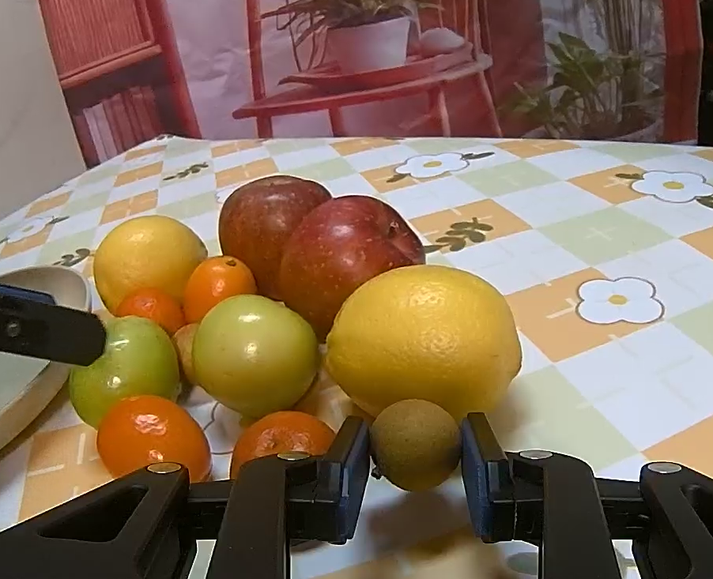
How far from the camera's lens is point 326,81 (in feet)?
3.139

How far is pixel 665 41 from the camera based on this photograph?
1.017 m

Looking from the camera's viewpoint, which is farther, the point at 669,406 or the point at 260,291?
the point at 260,291

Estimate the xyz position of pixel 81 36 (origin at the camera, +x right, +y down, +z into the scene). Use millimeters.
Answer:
(-455, -405, 821)

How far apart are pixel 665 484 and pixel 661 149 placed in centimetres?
39.1

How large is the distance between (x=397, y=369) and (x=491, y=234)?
0.165 m

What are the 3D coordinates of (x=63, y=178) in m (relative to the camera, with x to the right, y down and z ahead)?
(-0.661, -0.245, 1.192)

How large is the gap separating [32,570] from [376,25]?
0.993 meters

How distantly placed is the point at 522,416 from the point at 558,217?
16.5 cm

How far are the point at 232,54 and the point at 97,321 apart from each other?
0.815m

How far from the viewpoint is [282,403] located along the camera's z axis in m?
0.209

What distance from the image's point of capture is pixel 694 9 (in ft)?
3.240

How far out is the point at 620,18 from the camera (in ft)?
3.235

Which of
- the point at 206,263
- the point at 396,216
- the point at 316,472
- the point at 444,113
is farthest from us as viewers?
the point at 444,113

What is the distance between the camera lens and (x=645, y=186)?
0.337m

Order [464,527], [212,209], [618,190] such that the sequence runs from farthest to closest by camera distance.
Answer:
[212,209], [618,190], [464,527]

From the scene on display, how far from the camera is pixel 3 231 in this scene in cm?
54.3

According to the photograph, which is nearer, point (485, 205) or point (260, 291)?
point (260, 291)

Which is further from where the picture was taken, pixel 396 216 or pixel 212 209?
pixel 212 209

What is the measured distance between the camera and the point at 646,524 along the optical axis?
0.081 metres

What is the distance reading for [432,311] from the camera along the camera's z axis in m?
0.177

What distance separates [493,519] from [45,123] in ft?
4.347

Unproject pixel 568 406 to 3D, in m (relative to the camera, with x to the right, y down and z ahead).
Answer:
(0.074, 0.041, 0.194)
